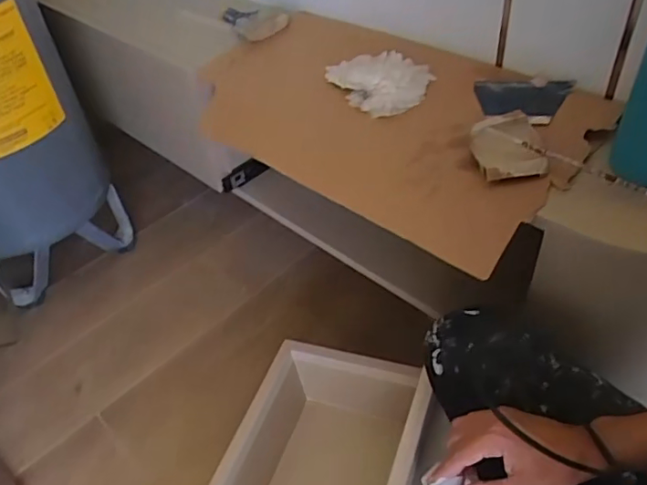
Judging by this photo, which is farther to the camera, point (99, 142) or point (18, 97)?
point (99, 142)

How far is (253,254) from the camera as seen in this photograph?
50.88 inches

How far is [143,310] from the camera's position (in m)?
1.208

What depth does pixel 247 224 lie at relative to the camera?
131.2 centimetres

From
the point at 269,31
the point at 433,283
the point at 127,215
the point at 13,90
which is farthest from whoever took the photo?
the point at 127,215

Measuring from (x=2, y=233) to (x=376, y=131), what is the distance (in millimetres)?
808

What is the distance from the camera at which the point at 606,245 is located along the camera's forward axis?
67.4 cm

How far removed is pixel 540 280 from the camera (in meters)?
0.730

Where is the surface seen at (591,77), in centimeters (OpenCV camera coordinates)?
(48.3, -29.8, 101.2)

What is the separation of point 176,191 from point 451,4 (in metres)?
0.855

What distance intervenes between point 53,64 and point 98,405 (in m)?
0.681

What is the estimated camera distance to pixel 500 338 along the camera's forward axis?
0.639 m

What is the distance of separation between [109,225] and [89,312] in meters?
0.221

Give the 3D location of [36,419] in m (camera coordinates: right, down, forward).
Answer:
(-0.554, 0.342, 1.046)

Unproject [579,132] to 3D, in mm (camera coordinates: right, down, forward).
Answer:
(359, -155, 789)

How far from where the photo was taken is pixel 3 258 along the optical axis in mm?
1172

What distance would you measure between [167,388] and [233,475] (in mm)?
382

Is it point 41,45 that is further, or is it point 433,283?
point 41,45

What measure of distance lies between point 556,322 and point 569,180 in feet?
0.601

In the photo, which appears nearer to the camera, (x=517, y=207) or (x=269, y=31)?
(x=517, y=207)

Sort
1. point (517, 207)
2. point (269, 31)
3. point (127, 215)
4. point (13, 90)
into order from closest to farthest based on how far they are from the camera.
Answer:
point (517, 207) < point (13, 90) < point (269, 31) < point (127, 215)

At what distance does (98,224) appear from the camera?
131.3 centimetres

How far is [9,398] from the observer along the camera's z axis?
3.507 feet
